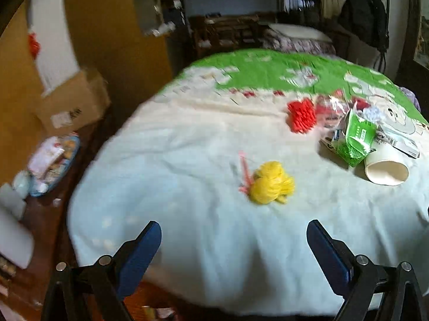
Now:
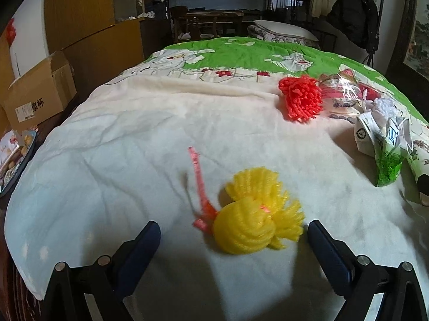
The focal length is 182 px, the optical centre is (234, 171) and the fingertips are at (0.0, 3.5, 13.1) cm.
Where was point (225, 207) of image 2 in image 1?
[256, 180]
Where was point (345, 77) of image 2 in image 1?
[336, 97]
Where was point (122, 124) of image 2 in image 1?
[183, 135]
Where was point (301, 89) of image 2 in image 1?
[301, 111]
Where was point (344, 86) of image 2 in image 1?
[333, 105]
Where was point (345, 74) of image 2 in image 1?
[335, 95]
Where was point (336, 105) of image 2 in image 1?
[328, 118]
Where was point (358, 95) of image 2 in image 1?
[345, 110]
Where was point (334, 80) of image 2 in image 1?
[326, 101]
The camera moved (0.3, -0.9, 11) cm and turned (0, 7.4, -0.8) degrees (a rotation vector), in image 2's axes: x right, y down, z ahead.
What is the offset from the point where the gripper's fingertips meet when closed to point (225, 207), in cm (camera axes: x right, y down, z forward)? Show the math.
Same point in image 1: (256, 180)
Lens distortion: small
Without the rotation = (256, 180) rotated by (0, -7.4, 0.8) degrees = (232, 180)
Disparity in y = 180 − 207 = -27 px
Pixels from centre = 180 − 171 = 9 px
Depth = (focal length × move down − pixels from centre × move ahead) / disparity = (182 × (-0.9) − 9 × 11) / (-27) = (-163.8 − 99) / (-27) = -262.8 / (-27) = 9.7 cm
Right of the camera = (x − centre x) × depth / focal length = (225 − 234) × 9.7 / 182 = -0.5 cm
Down from the camera = (y − centre y) × depth / focal length = (207 − 171) × 9.7 / 182 = 1.9 cm
Offset = (right, down, depth) − fingertips = (-0.5, 1.9, 9.7) − (0.0, 3.5, 13.1) = (-0.5, -1.6, -3.4) cm
If I closed now, would that point be between the fingertips? no
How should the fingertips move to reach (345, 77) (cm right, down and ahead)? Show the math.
Same point in image 1: (336, 97)
Lens distortion: too large to triangulate
Estimated depth ≈ 17.5 cm
Right of the camera ≈ 14.0 cm
Down from the camera ≈ -11.9 cm
Offset = (right, down, depth) − fingertips = (14.0, -11.9, 17.5) − (0.0, 3.5, 13.1) = (14.0, -15.4, 4.4) cm
If I closed now, would that point be between the fingertips? no
